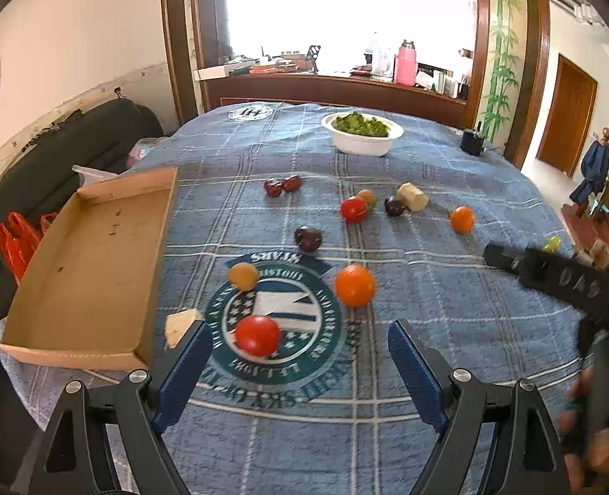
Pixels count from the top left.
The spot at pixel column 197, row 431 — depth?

About 132 mm

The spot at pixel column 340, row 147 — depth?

About 424 mm

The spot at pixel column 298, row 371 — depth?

About 175 mm

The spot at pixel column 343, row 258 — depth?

About 259 mm

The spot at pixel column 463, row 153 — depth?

About 489 mm

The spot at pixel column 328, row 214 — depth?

About 309 mm

